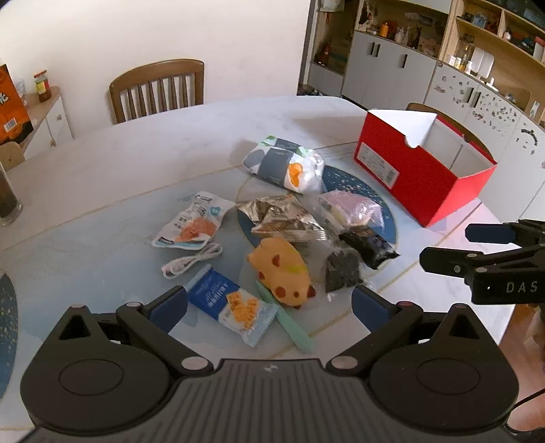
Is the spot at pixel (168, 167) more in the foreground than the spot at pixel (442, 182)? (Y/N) N
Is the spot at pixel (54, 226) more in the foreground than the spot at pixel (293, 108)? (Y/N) Y
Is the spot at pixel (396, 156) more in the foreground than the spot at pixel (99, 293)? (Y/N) N
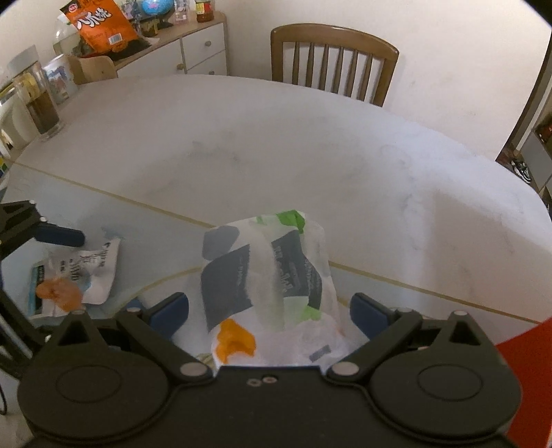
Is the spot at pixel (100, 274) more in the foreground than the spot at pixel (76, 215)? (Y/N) Y
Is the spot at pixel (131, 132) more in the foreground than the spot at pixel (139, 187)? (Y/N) N
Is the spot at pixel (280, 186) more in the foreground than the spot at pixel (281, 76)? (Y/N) Y
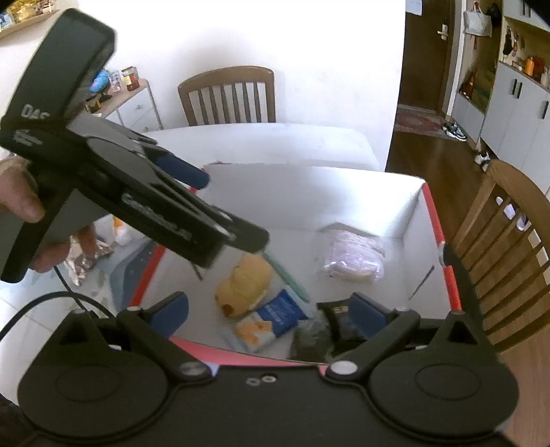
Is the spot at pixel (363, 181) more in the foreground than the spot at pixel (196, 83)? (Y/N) Y
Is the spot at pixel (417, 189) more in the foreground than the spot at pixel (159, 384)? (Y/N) N
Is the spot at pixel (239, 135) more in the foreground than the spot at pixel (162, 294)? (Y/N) N
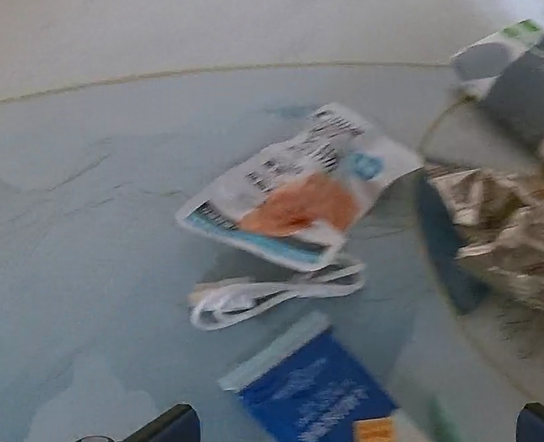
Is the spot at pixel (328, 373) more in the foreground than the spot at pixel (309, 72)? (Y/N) Y
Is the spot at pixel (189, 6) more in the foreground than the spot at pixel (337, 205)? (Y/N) N
